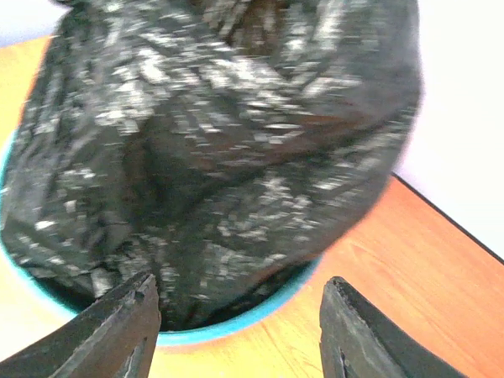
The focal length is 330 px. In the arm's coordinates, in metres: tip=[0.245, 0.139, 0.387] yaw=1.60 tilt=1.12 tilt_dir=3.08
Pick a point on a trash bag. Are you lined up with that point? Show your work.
Trash bag: at (223, 118)
Spot straight below the gripper: below the picture
Gap right in the picture: about -0.009 m
Gap up in the picture: about 0.060 m
Picture right, in the arm's axes = (cos(yaw), sin(yaw)) = (cos(1.60), sin(1.60)) = (-0.029, 1.000)
Picture up, in the arm's axes = (-sin(yaw), cos(yaw)) = (-1.000, -0.029)
Move = gap right * picture right + gap up * picture up = -0.009 * (-0.029, 1.000) + 0.060 * (-1.000, -0.029) = (-0.060, -0.011) m
Target = tip + move = (0.245, 0.139) + (-0.060, -0.011) = (0.185, 0.128) m
Length of the move = sqrt((-0.060)^2 + (-0.011)^2) = 0.061 m
Lined up (within 0.02 m)? 0.061 >= 0.02, so no
